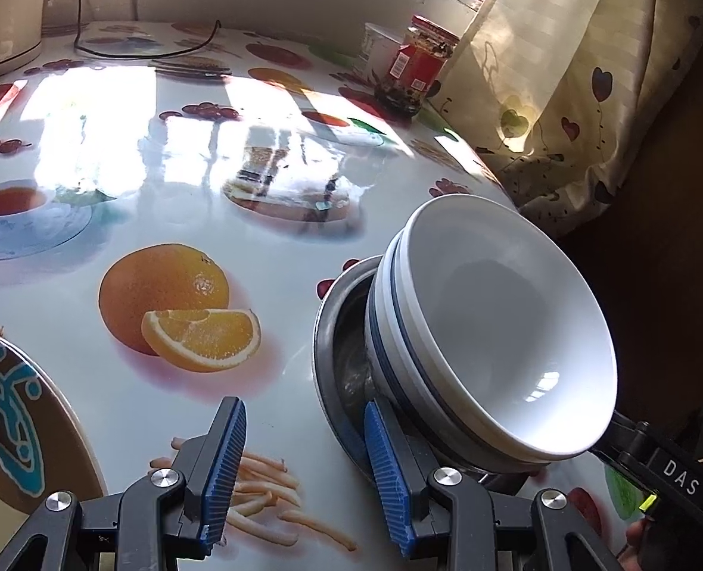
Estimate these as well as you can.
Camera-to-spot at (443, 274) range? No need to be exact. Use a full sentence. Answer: The camera is separated from the spot at (443, 274) by 160 millimetres.
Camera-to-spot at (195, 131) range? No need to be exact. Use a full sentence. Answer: The camera is separated from the spot at (195, 131) by 245 millimetres.
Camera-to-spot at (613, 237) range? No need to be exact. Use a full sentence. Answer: The camera is separated from the spot at (613, 237) by 761 millimetres.
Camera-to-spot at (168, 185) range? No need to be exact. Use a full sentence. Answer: The camera is separated from the spot at (168, 185) by 201 millimetres.
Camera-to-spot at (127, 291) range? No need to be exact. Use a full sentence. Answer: The camera is separated from the spot at (127, 291) by 150 millimetres.
